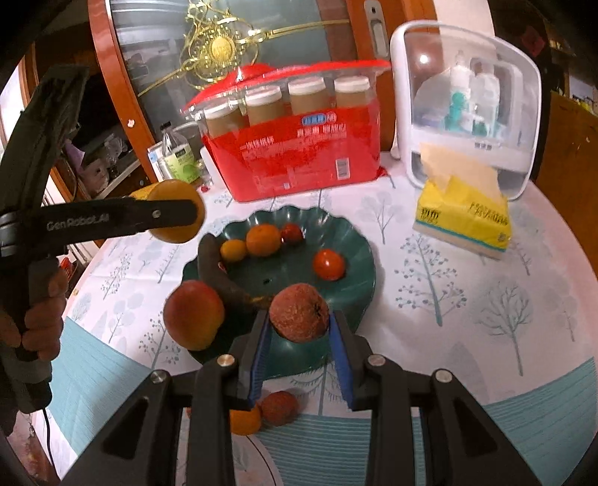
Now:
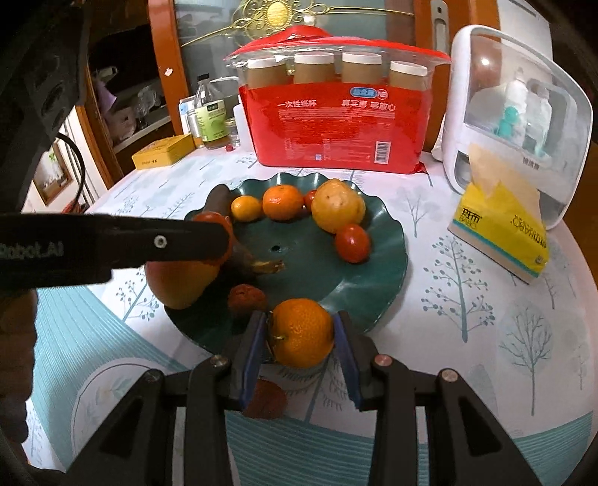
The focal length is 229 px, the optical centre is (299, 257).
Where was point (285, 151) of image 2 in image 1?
[256, 187]
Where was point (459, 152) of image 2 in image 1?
[412, 152]
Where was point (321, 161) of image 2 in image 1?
[290, 188]
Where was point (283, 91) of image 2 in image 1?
[242, 135]
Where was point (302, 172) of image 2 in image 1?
[275, 203]
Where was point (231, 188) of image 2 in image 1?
[216, 234]
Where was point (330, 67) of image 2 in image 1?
[279, 103]
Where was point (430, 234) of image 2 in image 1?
[397, 237]
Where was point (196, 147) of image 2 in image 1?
hidden
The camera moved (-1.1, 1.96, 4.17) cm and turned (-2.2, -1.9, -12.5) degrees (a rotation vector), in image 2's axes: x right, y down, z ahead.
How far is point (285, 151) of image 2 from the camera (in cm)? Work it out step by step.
Same point in image 1: (256, 187)
Lens distortion: too large to triangulate
Depth: about 34.0 cm
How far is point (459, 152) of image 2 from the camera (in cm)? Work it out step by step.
Same point in image 1: (412, 152)
Lens distortion: too large to triangulate
Depth: about 24.2 cm
